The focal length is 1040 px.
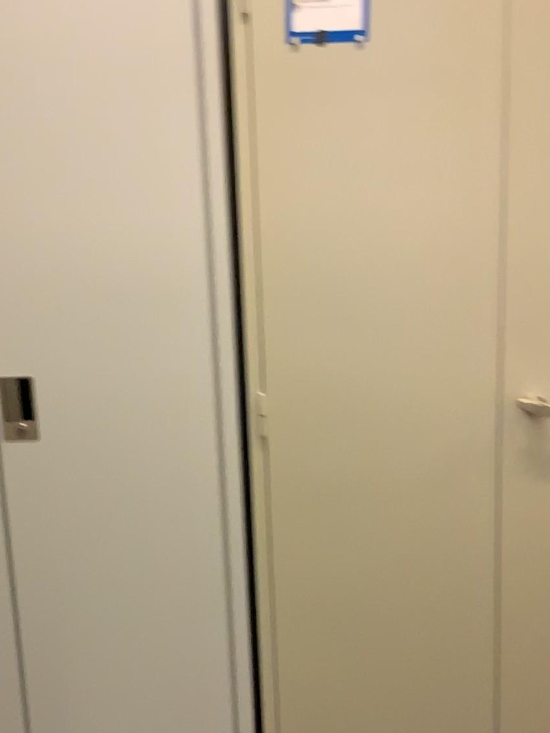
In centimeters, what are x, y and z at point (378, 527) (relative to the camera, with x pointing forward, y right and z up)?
(214, 21, -33)

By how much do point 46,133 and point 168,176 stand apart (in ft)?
0.80

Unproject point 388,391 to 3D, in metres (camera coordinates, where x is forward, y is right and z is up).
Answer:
(2.08, 0.22, -0.05)

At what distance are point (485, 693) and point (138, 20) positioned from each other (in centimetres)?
152

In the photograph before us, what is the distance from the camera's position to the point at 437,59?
1.96 meters

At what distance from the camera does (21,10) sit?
1940mm

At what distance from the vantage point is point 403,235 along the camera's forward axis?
2018 mm

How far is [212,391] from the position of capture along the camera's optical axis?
2059 millimetres

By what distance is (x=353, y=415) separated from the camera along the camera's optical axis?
82.0 inches

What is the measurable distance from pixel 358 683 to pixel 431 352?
0.73m

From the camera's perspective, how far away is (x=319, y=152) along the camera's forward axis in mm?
1998

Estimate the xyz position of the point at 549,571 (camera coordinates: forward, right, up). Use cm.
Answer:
(215, 56, -42)

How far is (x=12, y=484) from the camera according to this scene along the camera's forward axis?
2.11 meters

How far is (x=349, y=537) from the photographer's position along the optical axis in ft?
7.01

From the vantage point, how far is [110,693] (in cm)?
220
